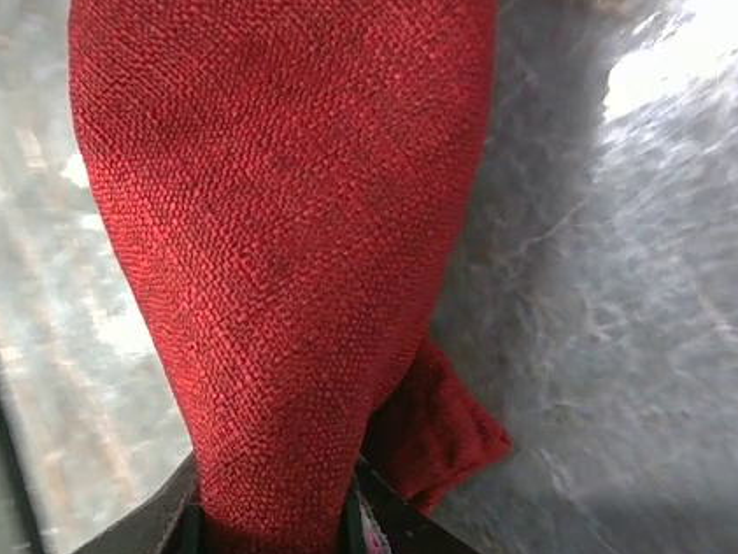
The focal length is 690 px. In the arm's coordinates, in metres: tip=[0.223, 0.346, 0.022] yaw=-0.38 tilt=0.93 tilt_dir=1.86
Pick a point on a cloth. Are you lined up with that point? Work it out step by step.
Cloth: pixel (279, 102)
Going straight down, the gripper lands at: (313, 447)
Error right in the image ~ 0.031 m (measured in the arm's xy plane; from this camera angle, the point appears left of the landing spot)
Error up in the image ~ 0.066 m
Image right, in the arm's axes = (cos(yaw), sin(yaw)) = (cos(-0.38), sin(-0.38)) = (0.929, -0.371)
Image up, in the arm's axes = (-sin(yaw), cos(yaw)) = (0.371, 0.929)
Move = error right * image right + error up * image up = 0.031 * (0.929, -0.371) + 0.066 * (0.371, 0.929) = (0.053, 0.050) m
New position = tip + move = (0.223, 0.346) + (0.053, 0.050) = (0.276, 0.396) m
Distance to move = sqrt(0.053**2 + 0.050**2) = 0.073 m
Lined up (within 0.02 m)? 0.073 >= 0.02, so no
